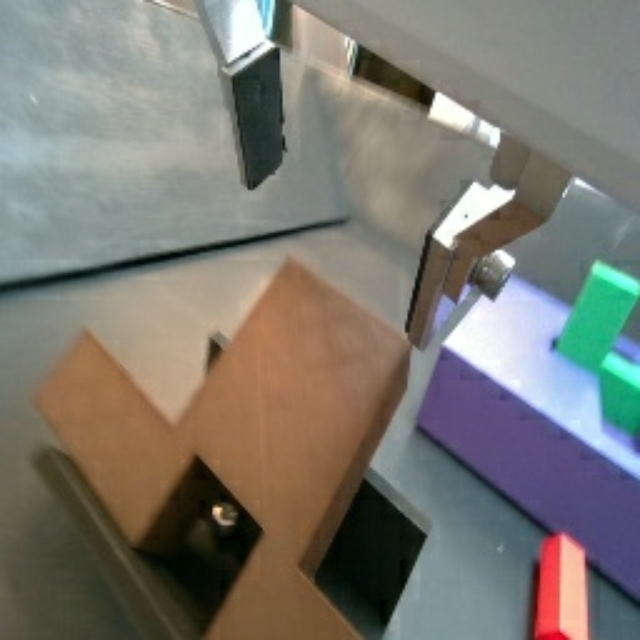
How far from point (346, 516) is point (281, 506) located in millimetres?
48

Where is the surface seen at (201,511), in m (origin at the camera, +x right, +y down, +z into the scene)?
(-0.047, 0.060, 0.162)

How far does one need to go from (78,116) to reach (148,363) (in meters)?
0.18

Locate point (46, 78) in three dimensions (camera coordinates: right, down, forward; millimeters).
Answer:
(-204, -138, 295)

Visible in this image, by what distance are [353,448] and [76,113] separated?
1.015 ft

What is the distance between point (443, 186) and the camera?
53.7 cm

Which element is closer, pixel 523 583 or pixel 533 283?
pixel 523 583

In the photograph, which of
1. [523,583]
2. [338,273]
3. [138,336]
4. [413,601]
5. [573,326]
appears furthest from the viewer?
[338,273]

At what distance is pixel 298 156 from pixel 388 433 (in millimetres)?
356

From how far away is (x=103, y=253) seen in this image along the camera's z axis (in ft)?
0.97

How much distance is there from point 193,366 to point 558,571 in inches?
8.77

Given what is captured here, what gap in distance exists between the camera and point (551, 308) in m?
0.39

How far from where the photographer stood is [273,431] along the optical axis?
137 mm

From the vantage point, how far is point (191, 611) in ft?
0.43

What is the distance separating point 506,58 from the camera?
6.5cm

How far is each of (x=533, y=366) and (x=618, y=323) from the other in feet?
0.23

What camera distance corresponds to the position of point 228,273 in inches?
14.32

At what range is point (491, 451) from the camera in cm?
25.0

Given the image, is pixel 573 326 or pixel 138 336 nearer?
pixel 138 336

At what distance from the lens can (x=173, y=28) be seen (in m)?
0.41

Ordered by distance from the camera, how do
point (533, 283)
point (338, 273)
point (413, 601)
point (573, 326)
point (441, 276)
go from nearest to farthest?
point (441, 276)
point (413, 601)
point (573, 326)
point (338, 273)
point (533, 283)

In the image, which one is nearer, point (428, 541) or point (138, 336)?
point (428, 541)

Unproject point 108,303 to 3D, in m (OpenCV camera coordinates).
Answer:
(-0.145, -0.008, 0.276)
